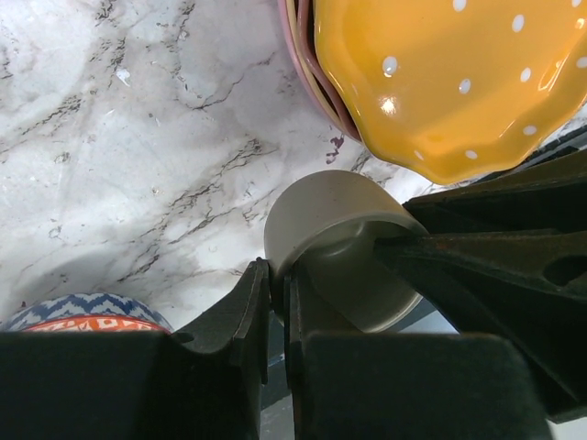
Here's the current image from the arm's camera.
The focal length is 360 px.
The camera sees the spot at [367, 301] at a depth of 17.0 centimetres.
The camera sees the spot at [335, 263] at a depth of 18.4 centimetres.
The camera sees the spot at [105, 113] at a depth of 17.8 centimetres.
The camera sees the spot at [570, 340] at a depth of 9.5 centimetres.
